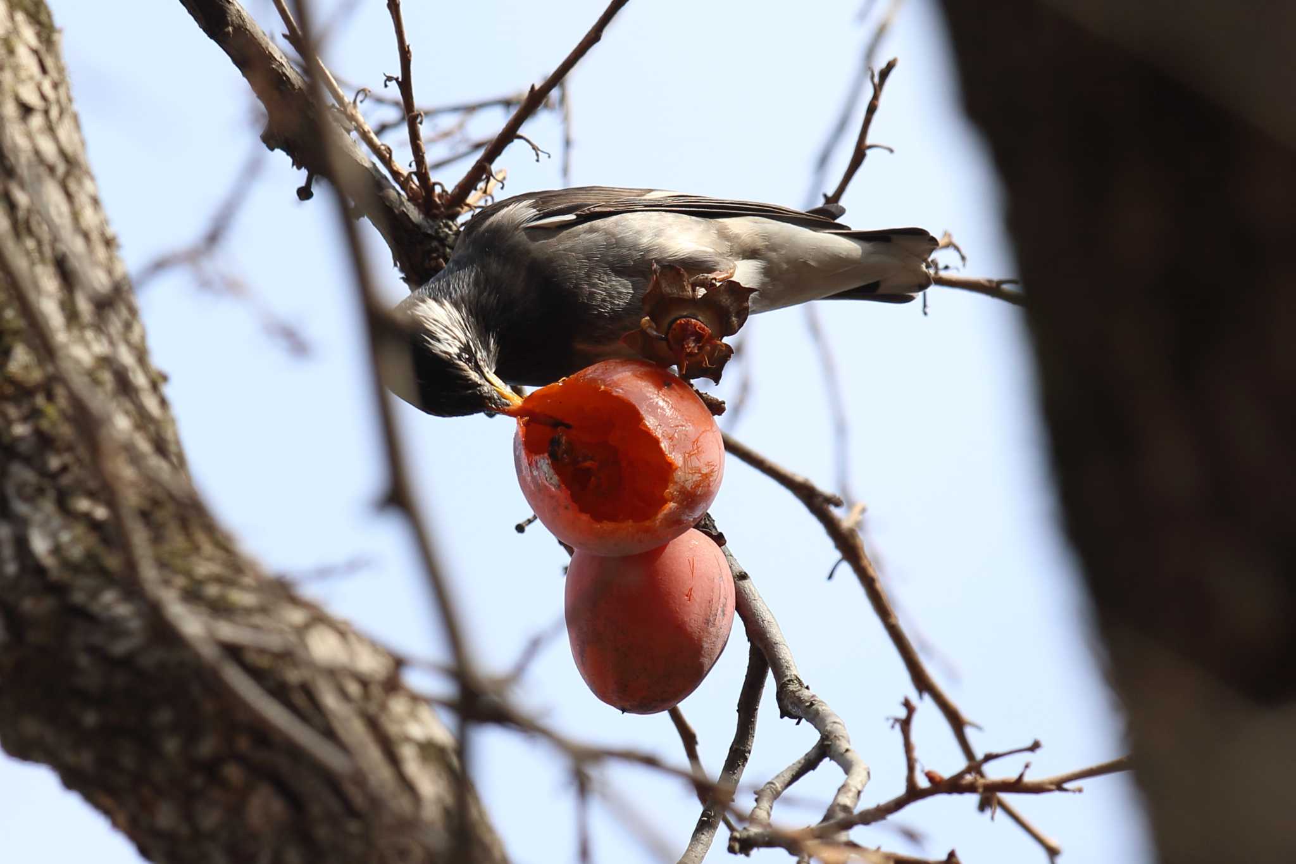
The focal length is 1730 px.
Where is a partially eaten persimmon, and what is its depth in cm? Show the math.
Location: (618, 456)
Edge pixels: (515, 449), (722, 464)
Size in pixels = √((722 - 515)² + (464 - 449)²) = 208 px
Actual size ≈ 6.2 cm
Depth = focal length · actual size / size in pixels = 1730 · 6.2 / 208 = 51.6 cm
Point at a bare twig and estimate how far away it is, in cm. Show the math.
Location: (880, 602)
Edge pixels: (729, 435), (1051, 851)
Size in pixels = √((1051 - 729)² + (851 - 435)²) = 526 px
Actual size ≈ 18.5 cm
Depth = focal length · actual size / size in pixels = 1730 · 18.5 / 526 = 60.8 cm
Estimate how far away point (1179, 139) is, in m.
0.322
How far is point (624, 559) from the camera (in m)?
0.513
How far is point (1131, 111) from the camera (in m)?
0.323
